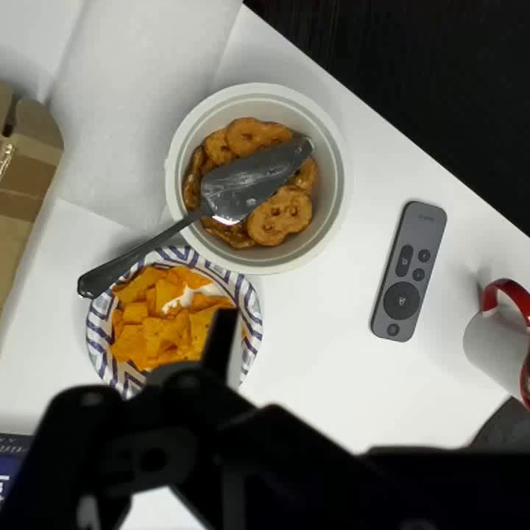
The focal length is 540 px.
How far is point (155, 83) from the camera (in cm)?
47.2
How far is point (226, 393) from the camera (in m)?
0.111
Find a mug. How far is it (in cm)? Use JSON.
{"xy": [495, 342], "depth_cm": 53.6}
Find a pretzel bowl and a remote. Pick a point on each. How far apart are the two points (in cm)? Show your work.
Pretzel bowl: at (339, 191), depth ≈ 49.4 cm
Remote: at (409, 272), depth ≈ 55.4 cm
Difference in the image plane ≈ 10.8 cm
Depth difference = 55.4 − 49.4 = 6.0 cm
Total distance = √(difference in the image plane² + depth difference²) = √(10.8² + 6.0²) = 12.4 cm
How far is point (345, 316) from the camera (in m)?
0.552
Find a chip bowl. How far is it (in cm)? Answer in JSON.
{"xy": [251, 324], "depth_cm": 51.6}
